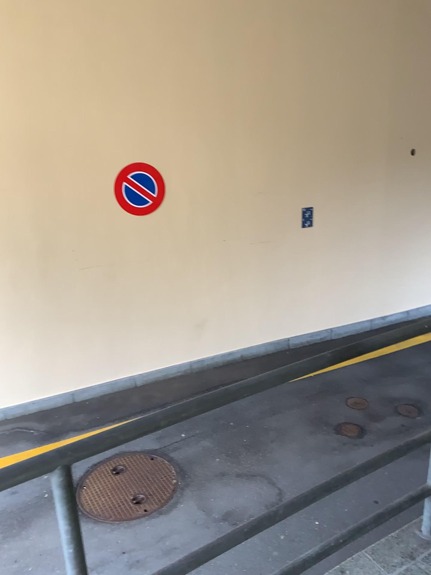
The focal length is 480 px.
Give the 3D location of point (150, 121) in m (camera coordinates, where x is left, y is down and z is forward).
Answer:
(0.60, -1.49, 4.44)

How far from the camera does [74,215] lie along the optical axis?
4.38m

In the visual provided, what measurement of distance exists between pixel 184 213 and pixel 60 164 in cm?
126

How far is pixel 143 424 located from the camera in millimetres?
1079

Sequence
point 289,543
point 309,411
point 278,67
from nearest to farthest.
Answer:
point 289,543, point 309,411, point 278,67

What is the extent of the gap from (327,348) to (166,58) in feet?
12.5

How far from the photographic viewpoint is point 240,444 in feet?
13.0

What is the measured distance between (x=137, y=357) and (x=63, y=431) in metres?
1.03

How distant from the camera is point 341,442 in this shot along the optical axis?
3.90 metres

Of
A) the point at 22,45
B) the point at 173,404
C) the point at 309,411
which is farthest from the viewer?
the point at 309,411

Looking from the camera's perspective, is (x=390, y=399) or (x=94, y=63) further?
(x=390, y=399)

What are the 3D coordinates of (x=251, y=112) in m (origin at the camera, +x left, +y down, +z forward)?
(-0.37, -1.71, 4.83)

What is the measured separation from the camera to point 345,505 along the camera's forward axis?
325 centimetres

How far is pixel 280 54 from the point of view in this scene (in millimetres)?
4812

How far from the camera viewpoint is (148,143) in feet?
14.7

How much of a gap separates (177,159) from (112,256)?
1134 mm

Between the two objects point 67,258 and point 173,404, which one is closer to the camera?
point 173,404

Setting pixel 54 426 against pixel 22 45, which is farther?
pixel 54 426

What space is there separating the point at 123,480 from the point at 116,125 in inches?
119

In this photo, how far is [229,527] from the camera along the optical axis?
10.1 feet

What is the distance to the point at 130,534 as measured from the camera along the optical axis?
3096mm

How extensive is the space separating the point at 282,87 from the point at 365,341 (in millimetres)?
4117

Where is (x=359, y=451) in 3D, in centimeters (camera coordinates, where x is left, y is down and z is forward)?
(-113, 133, 373)
